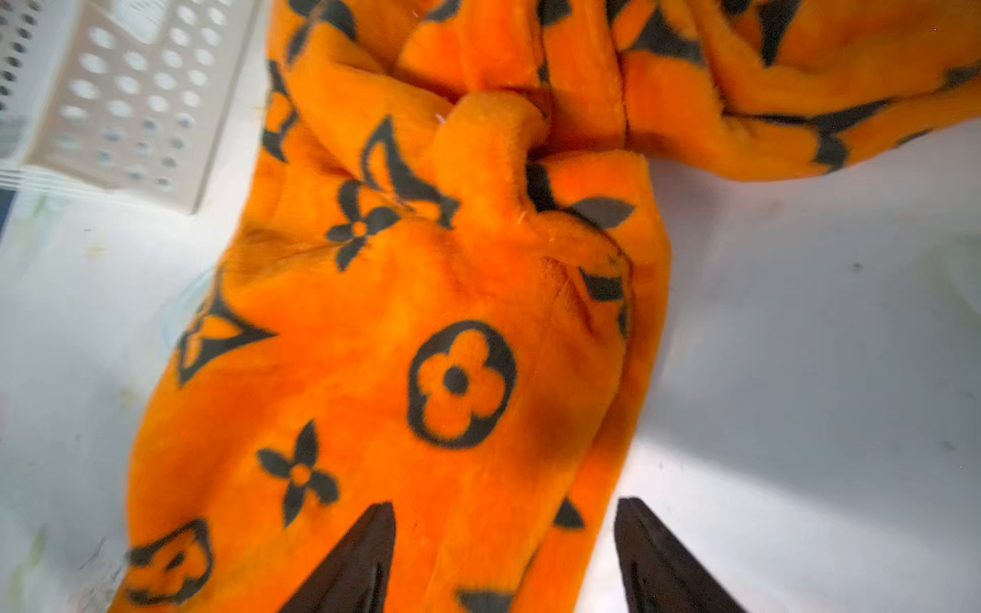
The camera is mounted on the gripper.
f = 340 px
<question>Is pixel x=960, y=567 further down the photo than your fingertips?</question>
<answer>Yes</answer>
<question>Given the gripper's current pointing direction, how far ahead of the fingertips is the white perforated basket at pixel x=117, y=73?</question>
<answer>Roughly 7 inches</answer>
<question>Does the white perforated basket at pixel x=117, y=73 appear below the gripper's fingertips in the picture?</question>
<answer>No</answer>
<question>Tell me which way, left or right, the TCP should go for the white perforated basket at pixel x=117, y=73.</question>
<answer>Left</answer>
